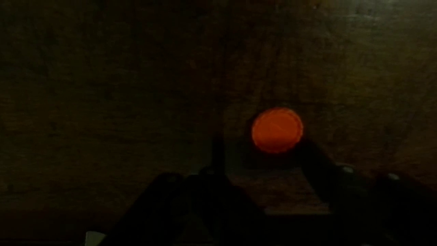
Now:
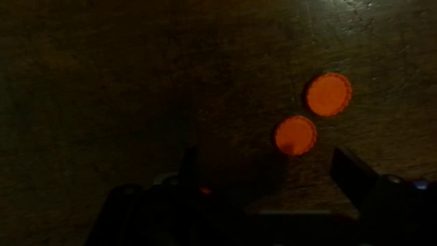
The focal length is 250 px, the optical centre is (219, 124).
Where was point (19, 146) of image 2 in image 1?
[199, 96]
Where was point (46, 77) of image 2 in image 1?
[284, 18]
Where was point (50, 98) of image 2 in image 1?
[271, 47]
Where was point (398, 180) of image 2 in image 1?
on the gripper
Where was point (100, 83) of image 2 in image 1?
[343, 44]
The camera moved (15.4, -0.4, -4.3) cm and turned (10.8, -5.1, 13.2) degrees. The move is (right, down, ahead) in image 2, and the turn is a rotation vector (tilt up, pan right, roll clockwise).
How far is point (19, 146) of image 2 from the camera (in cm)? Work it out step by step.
Match in image 1: (199, 96)
Lens distortion: small
With the camera's turn undone = (199, 96) rotated by (-10.8, 5.1, -13.2) degrees = (221, 146)
Shift in x = 221 - 19 = 202 px
Pixels from centre = 221 - 219 = 2 px
Depth = (focal length × move right - pixels from centre × move ahead) / shift = (250 × 15.4 - 2 × (-4.3)) / 202 = (3850 - (-8.6)) / 202 = 3858.6 / 202 = 19.1 cm
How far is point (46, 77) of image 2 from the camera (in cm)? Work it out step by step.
Match in image 1: (284, 18)
Lens distortion: small
With the camera's turn undone = (284, 18) rotated by (-10.8, 5.1, -13.2) degrees = (283, 54)
Shift in x = 283 - 46 = 237 px
Pixels from centre = 283 - 219 = 64 px
Depth = (focal length × move right - pixels from centre × move ahead) / shift = (250 × 15.4 - 64 × (-4.3)) / 237 = (3850 - (-275.2)) / 237 = 4125.2 / 237 = 17.4 cm
